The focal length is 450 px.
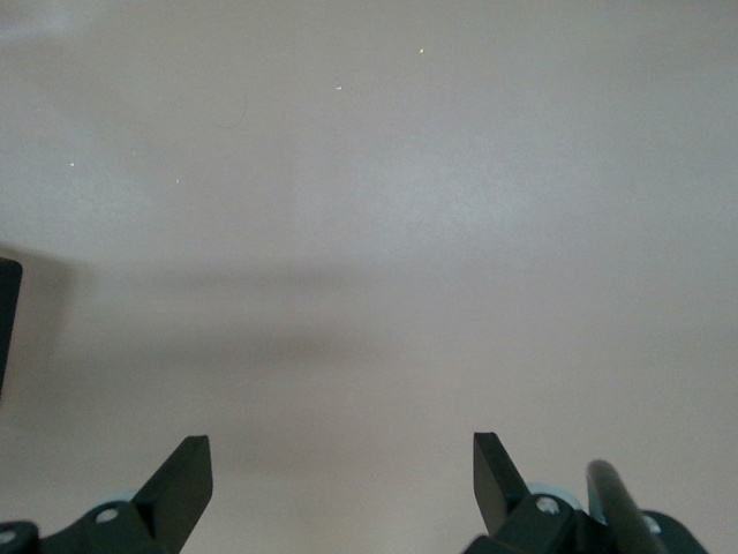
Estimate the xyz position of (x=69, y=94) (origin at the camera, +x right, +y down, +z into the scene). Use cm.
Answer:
(-38.9, -23.8, 56.9)

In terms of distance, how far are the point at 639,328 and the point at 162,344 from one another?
2.130ft

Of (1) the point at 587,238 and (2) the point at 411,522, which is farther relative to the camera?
(2) the point at 411,522

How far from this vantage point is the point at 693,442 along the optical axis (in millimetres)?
619

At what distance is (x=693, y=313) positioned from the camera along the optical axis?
59.9 cm

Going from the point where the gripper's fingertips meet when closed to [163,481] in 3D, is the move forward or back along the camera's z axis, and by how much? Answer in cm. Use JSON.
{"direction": "back", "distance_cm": 4.4}

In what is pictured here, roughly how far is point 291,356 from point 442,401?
8.49 inches

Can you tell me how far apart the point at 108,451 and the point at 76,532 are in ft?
2.070

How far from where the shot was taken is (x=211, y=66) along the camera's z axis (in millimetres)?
565

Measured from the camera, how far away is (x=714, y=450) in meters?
0.620

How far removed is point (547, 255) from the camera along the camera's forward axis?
0.591 metres

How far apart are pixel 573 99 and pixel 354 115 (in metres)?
0.282

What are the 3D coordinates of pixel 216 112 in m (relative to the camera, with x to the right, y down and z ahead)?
(-0.200, -0.214, 0.571)

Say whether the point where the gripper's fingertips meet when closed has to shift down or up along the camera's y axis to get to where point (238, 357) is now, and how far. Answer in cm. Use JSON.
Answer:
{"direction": "down", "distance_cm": 4.7}

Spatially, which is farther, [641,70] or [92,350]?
[92,350]

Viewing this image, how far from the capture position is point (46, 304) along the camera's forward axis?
59.8cm

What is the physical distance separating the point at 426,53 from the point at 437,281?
0.291 meters

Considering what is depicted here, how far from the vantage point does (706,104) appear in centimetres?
56.8

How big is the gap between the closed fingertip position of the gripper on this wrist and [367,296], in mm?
435

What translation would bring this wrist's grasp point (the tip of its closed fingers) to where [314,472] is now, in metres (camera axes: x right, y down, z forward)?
(-0.070, 0.212, 0.460)

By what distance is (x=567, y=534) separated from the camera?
3.82 inches

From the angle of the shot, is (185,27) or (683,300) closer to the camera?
(185,27)

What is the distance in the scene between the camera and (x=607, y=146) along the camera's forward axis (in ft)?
1.886

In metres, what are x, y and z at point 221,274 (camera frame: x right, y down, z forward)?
(-0.200, -0.006, 0.594)

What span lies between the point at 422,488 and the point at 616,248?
423 millimetres
